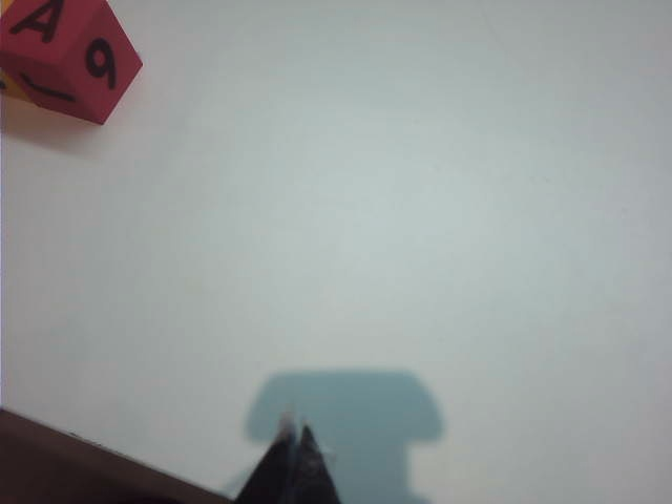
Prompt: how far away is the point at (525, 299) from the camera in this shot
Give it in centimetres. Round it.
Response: 24 centimetres.

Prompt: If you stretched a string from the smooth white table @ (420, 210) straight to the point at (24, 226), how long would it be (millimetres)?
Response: 222 millimetres.

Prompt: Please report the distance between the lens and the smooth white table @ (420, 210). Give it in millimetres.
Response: 261 millimetres.

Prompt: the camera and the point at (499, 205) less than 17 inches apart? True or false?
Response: True.

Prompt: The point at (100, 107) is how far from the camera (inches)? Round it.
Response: 11 inches.

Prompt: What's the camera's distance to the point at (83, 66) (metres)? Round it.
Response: 0.27 metres.

